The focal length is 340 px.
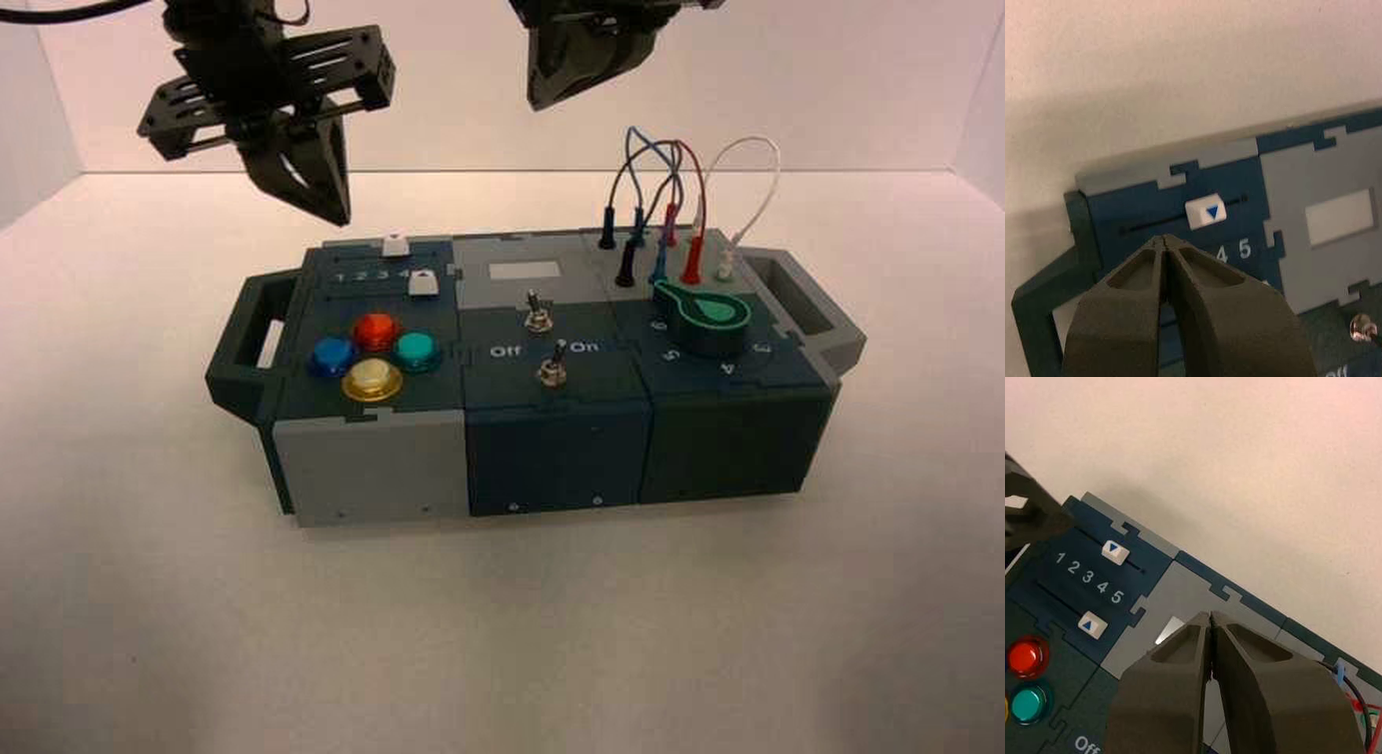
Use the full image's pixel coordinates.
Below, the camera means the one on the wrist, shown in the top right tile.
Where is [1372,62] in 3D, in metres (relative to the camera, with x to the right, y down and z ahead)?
(0.162, -0.115, 0.338)

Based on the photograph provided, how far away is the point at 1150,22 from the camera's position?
0.257 m

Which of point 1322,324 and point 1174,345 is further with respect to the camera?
point 1322,324

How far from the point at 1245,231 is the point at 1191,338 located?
0.096 m

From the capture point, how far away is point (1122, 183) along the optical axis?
168mm

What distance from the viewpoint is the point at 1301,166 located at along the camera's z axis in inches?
8.26

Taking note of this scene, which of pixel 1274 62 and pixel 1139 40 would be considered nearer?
pixel 1139 40

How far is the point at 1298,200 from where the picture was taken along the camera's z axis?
0.210m

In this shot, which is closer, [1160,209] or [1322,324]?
[1160,209]

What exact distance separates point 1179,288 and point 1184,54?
0.684ft

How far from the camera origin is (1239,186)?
7.63 inches

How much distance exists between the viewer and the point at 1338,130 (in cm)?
21.8

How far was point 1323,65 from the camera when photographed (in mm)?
318

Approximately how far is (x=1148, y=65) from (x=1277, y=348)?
0.230m

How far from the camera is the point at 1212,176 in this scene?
0.187 meters

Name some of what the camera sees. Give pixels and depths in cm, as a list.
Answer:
- top slider (1205, 211): 17.4 cm

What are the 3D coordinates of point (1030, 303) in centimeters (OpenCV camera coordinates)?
(-7.8, 5.6, 15.4)

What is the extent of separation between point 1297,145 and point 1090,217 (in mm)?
125
